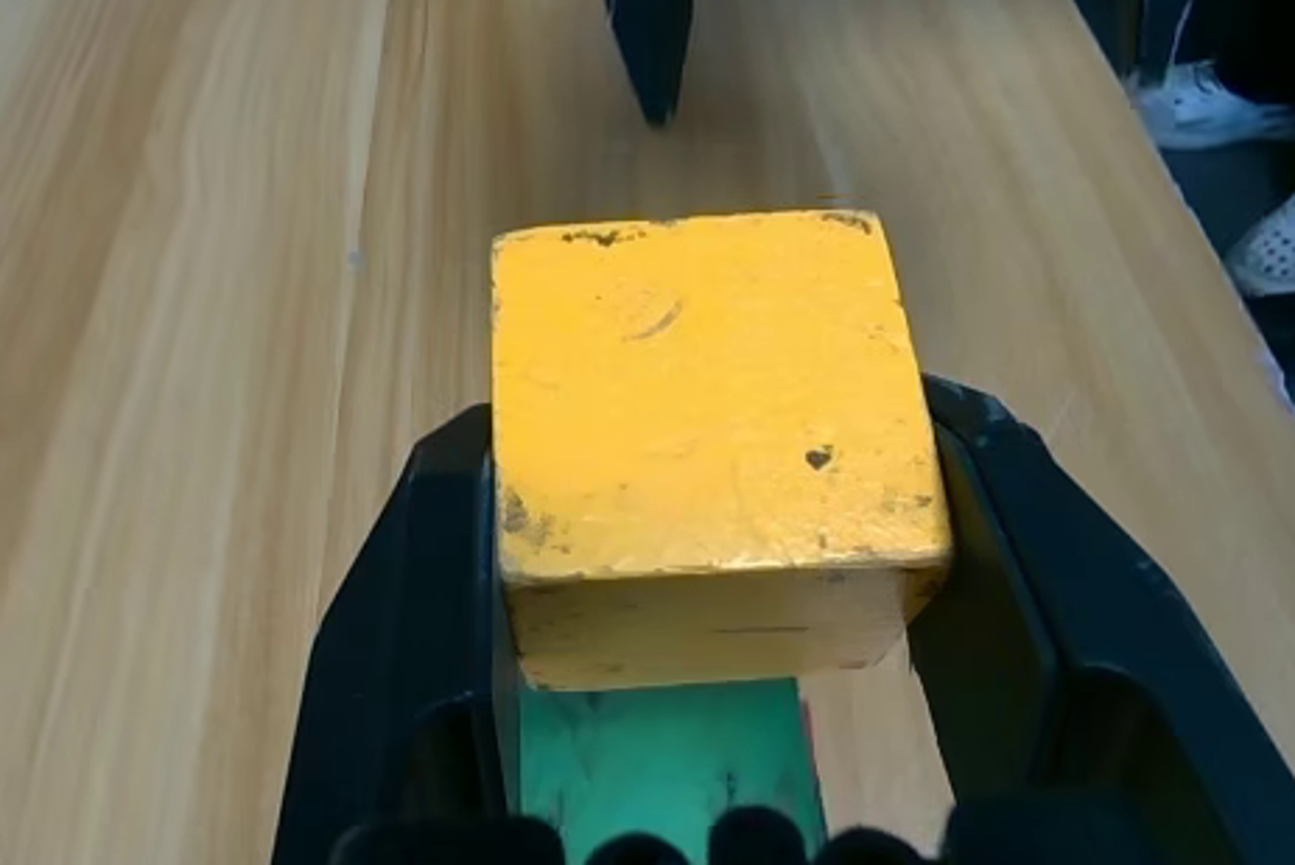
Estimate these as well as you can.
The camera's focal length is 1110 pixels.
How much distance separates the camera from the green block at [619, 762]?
The depth is 14.6 cm.
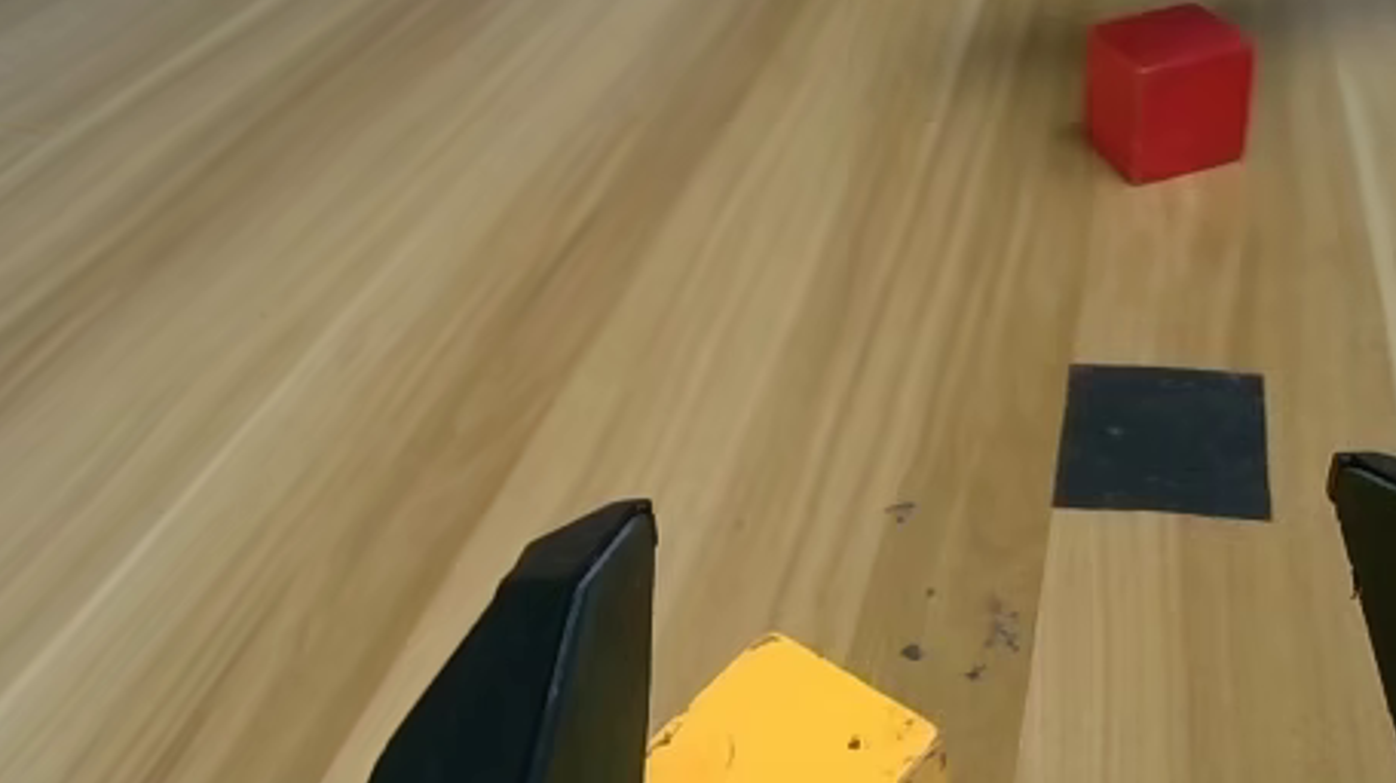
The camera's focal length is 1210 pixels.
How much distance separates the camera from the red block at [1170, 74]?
The depth is 36.5 cm.
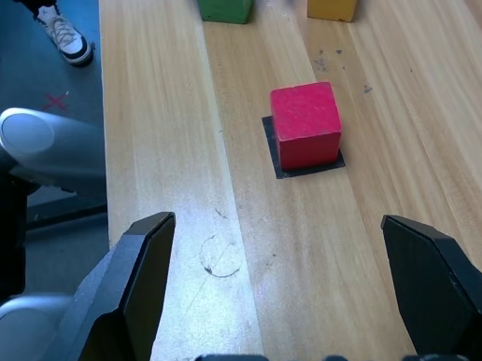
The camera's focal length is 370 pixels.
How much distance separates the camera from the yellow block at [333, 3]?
The depth is 29.3 cm.
